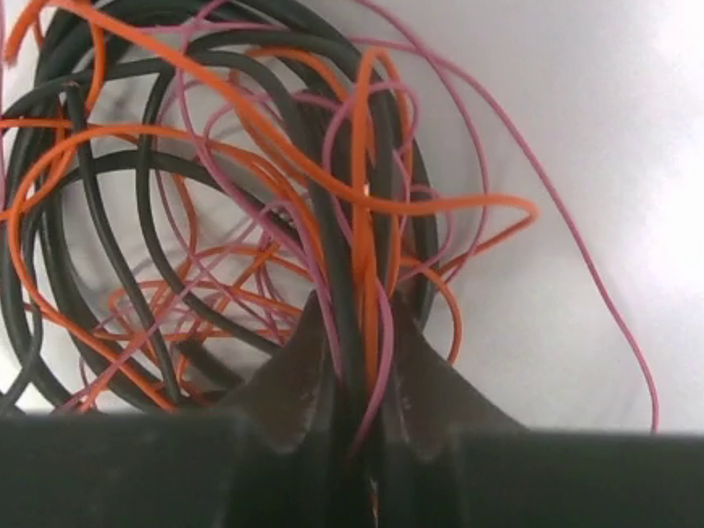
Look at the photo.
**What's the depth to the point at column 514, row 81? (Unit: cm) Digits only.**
14.1

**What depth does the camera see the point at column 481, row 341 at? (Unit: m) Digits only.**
0.172

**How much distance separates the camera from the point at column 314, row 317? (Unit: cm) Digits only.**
12.3

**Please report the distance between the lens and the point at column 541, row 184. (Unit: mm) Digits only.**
150

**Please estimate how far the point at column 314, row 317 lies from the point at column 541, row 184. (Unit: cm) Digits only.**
6.6

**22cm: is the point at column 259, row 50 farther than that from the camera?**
no

